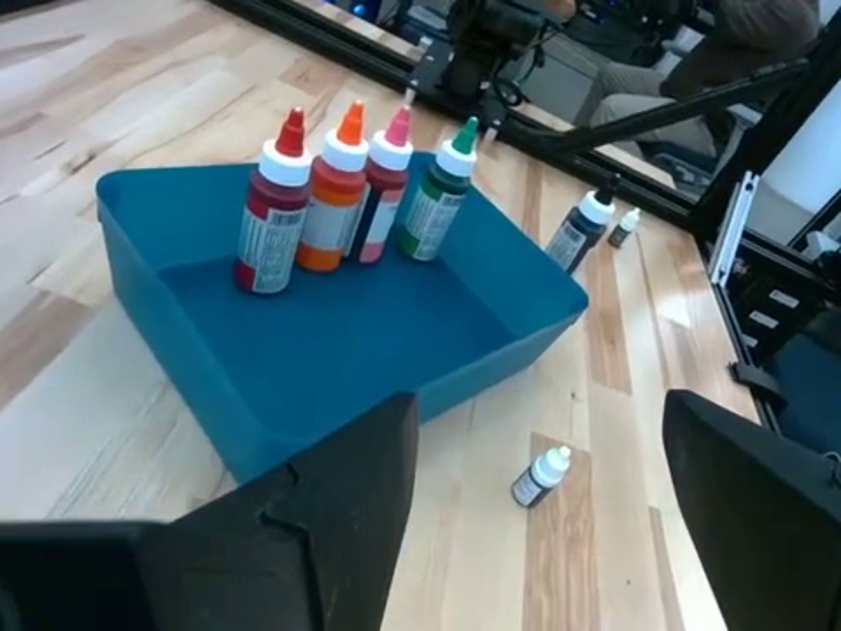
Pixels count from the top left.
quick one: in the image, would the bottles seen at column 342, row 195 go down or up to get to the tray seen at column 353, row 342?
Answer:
down
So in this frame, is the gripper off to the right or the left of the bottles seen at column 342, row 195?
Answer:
right
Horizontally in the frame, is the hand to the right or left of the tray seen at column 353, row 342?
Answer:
right
